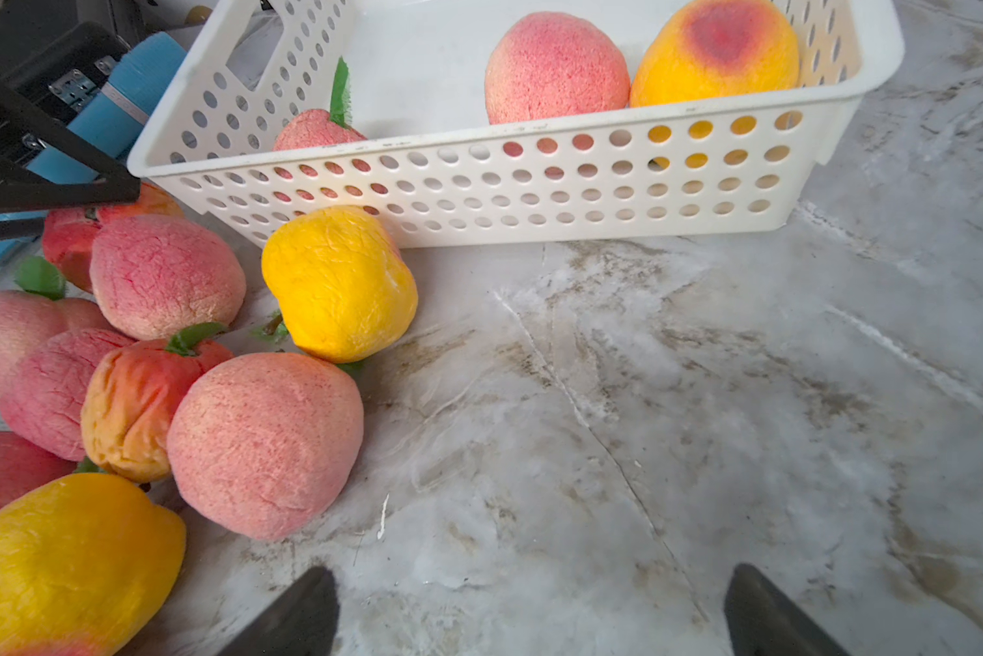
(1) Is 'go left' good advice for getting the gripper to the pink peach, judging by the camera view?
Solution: Yes.
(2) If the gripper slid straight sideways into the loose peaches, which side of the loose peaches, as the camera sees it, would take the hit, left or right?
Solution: Right.
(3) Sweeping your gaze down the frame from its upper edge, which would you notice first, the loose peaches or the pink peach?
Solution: The pink peach.
